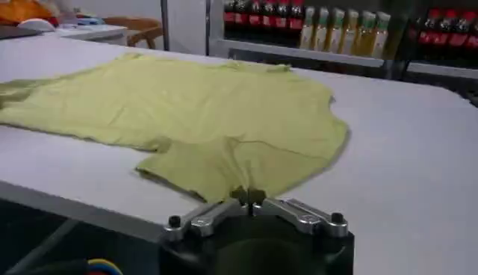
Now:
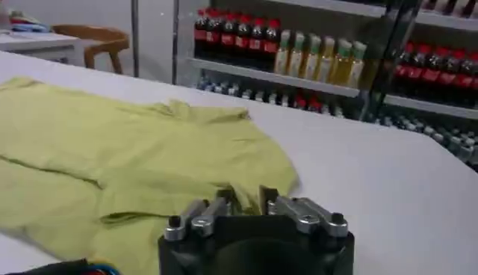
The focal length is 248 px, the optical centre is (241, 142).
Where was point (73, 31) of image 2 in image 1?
[112, 23]
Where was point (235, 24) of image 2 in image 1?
[261, 4]
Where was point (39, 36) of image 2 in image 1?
[96, 27]
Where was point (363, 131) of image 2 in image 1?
[384, 86]
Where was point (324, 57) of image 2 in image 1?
[348, 30]
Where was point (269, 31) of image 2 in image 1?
[294, 9]
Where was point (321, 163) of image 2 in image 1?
[350, 105]
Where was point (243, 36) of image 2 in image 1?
[269, 16]
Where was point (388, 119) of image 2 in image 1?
hidden
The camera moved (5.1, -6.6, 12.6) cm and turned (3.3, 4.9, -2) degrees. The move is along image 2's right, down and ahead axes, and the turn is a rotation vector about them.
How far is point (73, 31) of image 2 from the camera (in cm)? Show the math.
Same point in image 1: (112, 23)
Lens distortion: small
Corrected for the turn = (112, 23) rotated by (-3.3, -4.9, 2) degrees = (92, 30)
Shift in x = 92 - 73 = 19 px
Pixels from centre = 92 - 241 = -149 px
Depth = (focal length * move right - pixels from centre * move ahead) / shift = (248 * 5.1 - (-149) * 12.6) / 19 = (1264.8 - (-1877.4)) / 19 = 3142.2 / 19 = 165.4 cm
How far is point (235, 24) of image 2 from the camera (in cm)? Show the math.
Same point in image 1: (261, 4)
Lens distortion: small
Corrected for the turn = (261, 4) rotated by (-3.3, -4.9, 2) degrees = (244, 23)
Shift in x = 244 - 235 = 9 px, too small to triangulate
Depth ≈ 121.1 cm
